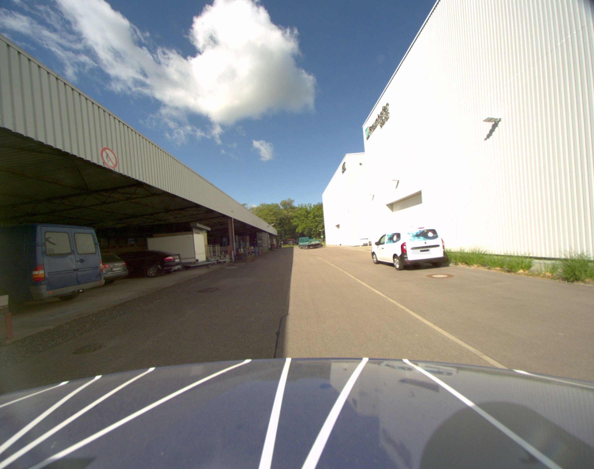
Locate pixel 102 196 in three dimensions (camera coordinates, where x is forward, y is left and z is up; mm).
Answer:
(12970, 11365, 2199)

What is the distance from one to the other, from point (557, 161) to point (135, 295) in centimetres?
1532

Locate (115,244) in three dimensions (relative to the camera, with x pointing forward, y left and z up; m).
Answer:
(17.79, 14.66, -0.85)

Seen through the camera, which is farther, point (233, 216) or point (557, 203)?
point (233, 216)

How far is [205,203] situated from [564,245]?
15.7 meters

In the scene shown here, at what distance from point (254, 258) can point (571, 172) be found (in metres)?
22.0

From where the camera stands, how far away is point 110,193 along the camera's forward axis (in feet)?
39.7

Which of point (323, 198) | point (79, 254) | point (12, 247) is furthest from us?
point (323, 198)

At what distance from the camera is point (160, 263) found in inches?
471

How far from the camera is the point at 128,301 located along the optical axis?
23.0 feet

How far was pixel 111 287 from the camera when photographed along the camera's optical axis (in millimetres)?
9839

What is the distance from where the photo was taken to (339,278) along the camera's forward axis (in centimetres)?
986

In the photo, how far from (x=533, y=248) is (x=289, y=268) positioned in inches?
435

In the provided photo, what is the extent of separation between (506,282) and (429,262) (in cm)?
241

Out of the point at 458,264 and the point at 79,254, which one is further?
the point at 458,264

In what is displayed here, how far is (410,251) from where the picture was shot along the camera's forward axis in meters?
9.16

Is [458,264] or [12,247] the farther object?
[458,264]

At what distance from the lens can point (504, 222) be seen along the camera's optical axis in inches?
402

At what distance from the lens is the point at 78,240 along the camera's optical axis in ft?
22.7

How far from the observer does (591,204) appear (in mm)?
7305

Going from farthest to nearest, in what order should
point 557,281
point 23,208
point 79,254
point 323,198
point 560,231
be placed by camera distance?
point 323,198
point 23,208
point 560,231
point 79,254
point 557,281

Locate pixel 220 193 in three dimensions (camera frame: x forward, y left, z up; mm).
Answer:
(16599, 5633, 2960)

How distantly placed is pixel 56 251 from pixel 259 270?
29.0 feet
